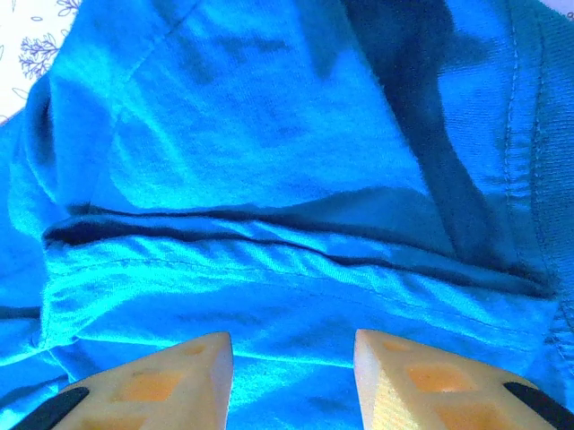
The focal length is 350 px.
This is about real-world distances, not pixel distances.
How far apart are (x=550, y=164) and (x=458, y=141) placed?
25mm

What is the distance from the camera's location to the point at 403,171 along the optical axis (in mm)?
100

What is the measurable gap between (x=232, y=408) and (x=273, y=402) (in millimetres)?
20

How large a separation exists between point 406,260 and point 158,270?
84 millimetres

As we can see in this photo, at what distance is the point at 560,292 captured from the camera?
10.4cm

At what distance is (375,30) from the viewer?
101 mm

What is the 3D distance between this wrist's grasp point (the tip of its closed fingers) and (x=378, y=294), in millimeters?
40

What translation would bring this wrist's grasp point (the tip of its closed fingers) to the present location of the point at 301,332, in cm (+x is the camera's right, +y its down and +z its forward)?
(0.3, 0.8, 3.7)

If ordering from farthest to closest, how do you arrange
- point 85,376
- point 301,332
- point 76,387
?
point 85,376 > point 301,332 > point 76,387

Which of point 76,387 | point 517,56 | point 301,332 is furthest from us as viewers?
point 301,332

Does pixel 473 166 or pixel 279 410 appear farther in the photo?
pixel 279 410

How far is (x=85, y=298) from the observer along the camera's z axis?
12.7cm

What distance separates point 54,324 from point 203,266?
6.7 centimetres

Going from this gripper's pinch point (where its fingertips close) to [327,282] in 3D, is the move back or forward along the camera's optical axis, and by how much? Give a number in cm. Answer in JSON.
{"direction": "forward", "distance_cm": 2.9}

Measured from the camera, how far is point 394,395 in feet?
0.204

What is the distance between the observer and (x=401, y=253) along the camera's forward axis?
0.363 feet

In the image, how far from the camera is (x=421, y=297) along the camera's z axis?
0.368ft

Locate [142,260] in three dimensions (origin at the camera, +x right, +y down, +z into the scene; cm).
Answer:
(-5.0, 1.5, 11.7)

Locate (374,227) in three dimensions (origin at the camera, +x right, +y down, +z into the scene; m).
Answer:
(0.027, 0.004, 0.111)

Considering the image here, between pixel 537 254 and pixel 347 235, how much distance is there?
0.056 meters

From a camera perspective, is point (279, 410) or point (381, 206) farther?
point (279, 410)

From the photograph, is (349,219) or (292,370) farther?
(292,370)

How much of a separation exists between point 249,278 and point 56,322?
7.7 centimetres

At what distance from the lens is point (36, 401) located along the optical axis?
20.4 centimetres

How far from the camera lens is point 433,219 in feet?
0.357

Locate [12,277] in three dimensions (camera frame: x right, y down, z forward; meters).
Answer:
(-0.128, 0.029, 0.159)

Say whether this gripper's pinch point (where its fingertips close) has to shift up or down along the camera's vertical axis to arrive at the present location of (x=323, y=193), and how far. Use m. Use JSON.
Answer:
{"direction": "up", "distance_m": 0.042}
